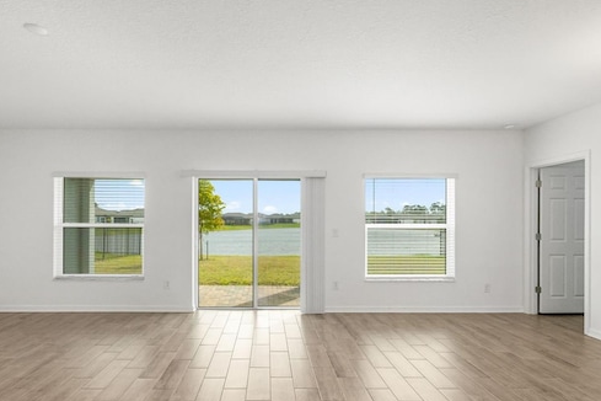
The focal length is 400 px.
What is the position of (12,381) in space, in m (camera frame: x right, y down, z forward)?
(-2.35, 1.48, 2.98)

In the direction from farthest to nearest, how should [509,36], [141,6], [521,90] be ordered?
[521,90]
[509,36]
[141,6]

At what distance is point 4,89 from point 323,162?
4053 millimetres

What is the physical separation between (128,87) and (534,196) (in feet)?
18.5

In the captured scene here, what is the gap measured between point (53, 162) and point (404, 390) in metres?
5.60

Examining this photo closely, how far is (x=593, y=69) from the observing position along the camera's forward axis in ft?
12.8

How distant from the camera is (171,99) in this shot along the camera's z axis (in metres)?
4.44

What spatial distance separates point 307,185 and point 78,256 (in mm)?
3663

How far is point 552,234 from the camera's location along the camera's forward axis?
6.04 m

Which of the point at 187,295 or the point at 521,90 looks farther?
the point at 187,295

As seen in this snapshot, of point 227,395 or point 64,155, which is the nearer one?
point 227,395

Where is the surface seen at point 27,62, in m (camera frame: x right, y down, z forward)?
(-2.38, -1.20, 3.36)

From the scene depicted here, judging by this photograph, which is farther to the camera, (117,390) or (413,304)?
(413,304)

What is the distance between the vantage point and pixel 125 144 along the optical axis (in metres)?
5.83

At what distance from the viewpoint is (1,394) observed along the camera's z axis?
108 inches

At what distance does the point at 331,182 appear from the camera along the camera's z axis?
604 centimetres

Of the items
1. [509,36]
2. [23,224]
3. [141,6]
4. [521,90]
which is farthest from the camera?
[23,224]

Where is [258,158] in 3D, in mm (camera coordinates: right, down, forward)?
(-639, -627, 5973)

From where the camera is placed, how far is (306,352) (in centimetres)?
398

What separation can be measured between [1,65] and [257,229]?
3.68m

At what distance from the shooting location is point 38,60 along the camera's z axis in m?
3.34

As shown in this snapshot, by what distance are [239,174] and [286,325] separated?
2307 mm

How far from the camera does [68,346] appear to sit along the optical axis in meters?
3.94
